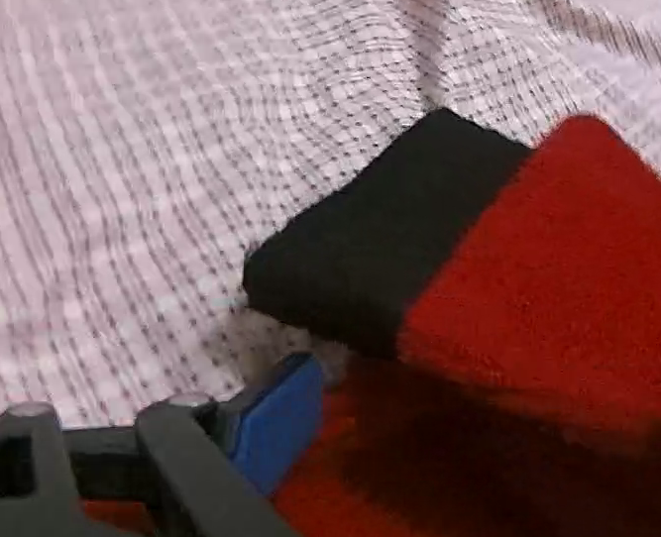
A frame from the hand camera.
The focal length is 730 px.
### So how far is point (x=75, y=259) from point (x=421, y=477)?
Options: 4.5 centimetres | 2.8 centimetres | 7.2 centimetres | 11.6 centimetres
11.6 centimetres

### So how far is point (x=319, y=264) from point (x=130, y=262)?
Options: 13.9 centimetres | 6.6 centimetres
6.6 centimetres

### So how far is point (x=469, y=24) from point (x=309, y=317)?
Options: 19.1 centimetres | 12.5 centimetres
19.1 centimetres

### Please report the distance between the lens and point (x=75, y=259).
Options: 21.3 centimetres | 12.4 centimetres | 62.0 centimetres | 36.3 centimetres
21.3 centimetres

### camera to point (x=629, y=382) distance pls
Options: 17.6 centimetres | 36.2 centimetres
17.6 centimetres

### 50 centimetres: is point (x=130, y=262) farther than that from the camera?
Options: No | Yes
No

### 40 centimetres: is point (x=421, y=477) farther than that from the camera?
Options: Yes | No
No

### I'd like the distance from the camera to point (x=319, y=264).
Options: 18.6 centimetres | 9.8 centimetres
18.6 centimetres

